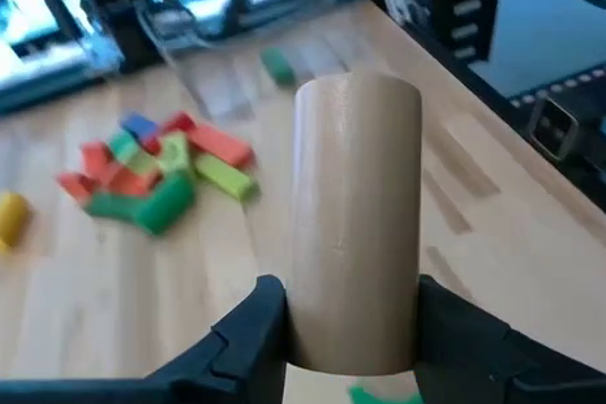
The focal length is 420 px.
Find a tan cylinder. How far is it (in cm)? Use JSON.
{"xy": [357, 222], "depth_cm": 8.2}
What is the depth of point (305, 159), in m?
0.089
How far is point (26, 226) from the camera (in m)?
0.456
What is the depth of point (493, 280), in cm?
31.5
